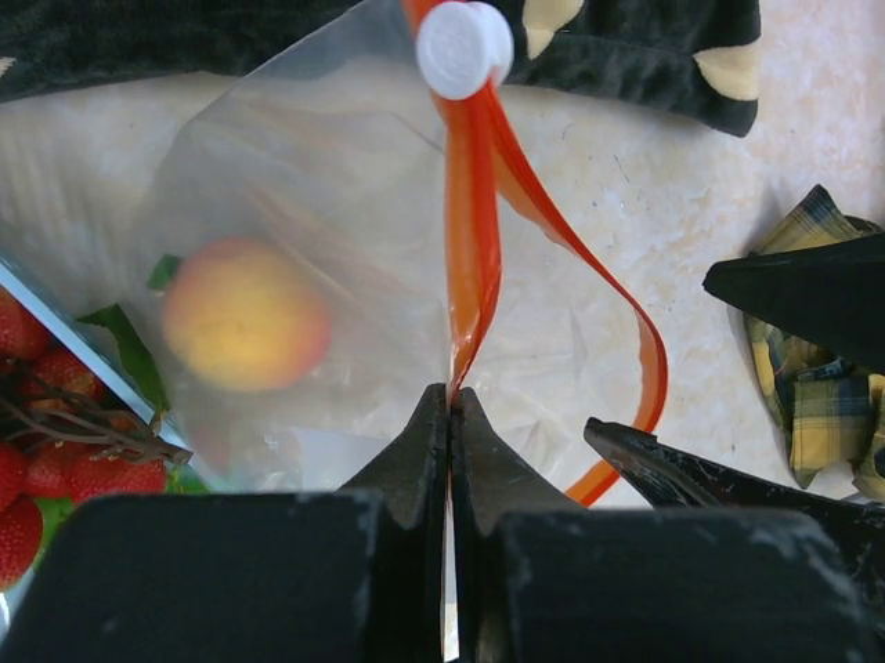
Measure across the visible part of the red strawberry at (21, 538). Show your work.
Real size ≈ 3.3 cm
Edges: (21, 497), (21, 576)
Size in pixels = 576 - 497 = 79 px
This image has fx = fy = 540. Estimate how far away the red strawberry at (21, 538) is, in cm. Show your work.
Distance from the camera = focal length · real size / size in pixels = 540 · 3.3 / 79 = 22.6 cm
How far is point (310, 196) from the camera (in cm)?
32.5
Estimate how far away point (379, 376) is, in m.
0.339
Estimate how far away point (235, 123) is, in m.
0.310
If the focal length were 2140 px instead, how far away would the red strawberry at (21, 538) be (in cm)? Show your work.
Distance from the camera = focal length · real size / size in pixels = 2140 · 3.3 / 79 = 89.4 cm
